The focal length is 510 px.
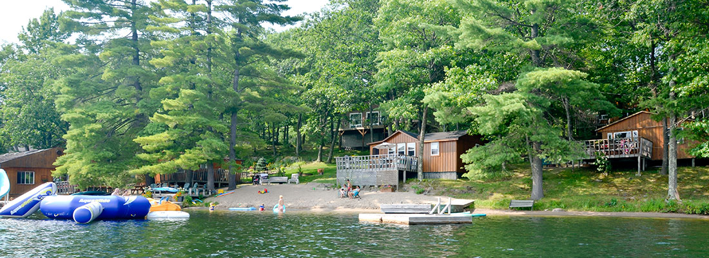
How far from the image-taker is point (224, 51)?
41406 millimetres

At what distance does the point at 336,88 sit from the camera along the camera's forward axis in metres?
42.2

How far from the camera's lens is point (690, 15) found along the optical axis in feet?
87.2

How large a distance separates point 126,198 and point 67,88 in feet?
62.0

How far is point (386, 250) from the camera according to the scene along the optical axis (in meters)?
14.9

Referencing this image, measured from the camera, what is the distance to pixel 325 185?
1548 inches

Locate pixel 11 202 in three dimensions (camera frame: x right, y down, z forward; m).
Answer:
(-19.00, 4.05, 28.50)

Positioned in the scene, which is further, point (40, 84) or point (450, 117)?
point (40, 84)

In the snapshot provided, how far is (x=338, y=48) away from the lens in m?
45.5

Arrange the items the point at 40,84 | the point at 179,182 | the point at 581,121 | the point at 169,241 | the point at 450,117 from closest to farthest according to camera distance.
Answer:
the point at 169,241 → the point at 450,117 → the point at 581,121 → the point at 179,182 → the point at 40,84

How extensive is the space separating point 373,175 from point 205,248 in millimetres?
22391

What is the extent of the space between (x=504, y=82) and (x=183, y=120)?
22.2 m

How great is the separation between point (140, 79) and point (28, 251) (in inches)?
1181

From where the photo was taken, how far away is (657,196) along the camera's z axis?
27812mm

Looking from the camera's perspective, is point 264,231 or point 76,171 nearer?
point 264,231

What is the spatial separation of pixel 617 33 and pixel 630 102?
5200 millimetres

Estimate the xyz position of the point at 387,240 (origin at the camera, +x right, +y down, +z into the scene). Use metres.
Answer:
(1.11, 3.70, 17.14)

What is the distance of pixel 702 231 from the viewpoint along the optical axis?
61.2 feet

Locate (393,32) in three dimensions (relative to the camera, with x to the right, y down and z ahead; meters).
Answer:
(2.96, -7.31, 39.03)

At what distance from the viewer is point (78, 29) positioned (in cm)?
4094

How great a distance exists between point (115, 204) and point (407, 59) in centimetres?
2088

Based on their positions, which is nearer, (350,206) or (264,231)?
(264,231)

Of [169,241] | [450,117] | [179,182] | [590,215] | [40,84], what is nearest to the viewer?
[169,241]
